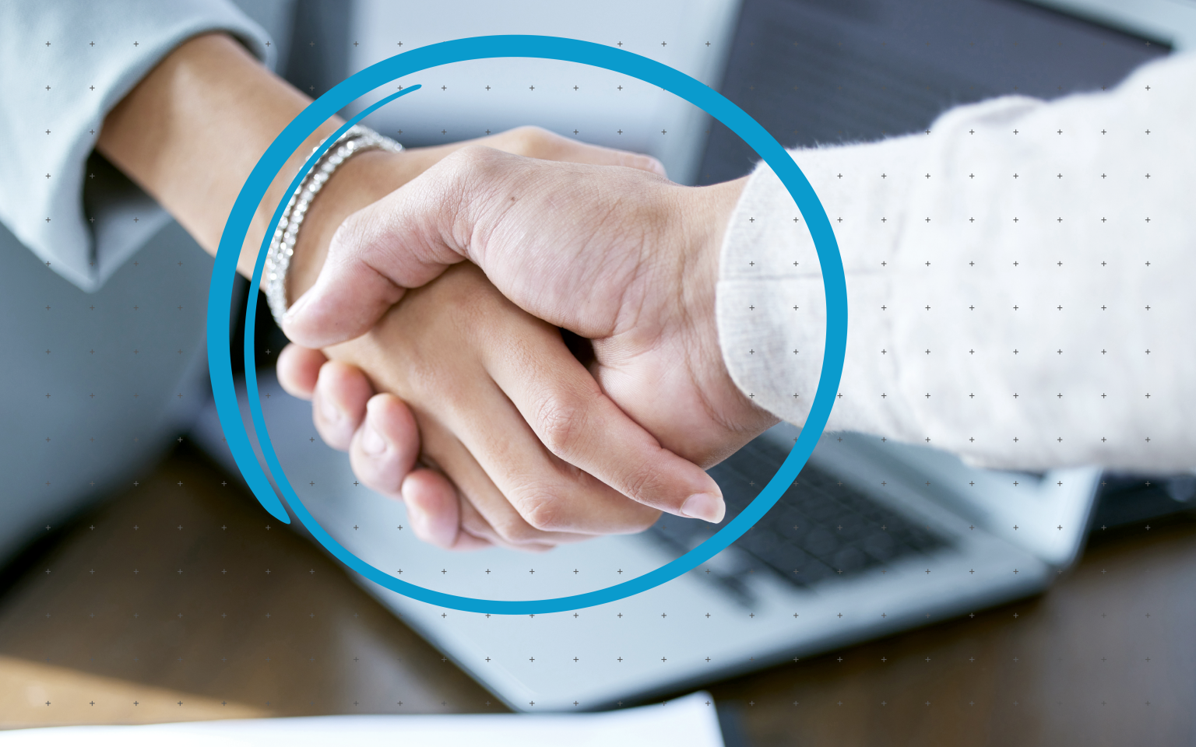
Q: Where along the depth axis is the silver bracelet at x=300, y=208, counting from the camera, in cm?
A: 24.6
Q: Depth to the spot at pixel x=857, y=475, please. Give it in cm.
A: 30.4
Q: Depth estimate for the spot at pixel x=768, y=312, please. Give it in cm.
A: 20.0
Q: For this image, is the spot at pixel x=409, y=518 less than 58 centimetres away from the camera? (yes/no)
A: Yes.
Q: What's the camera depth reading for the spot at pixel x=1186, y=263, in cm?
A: 15.0
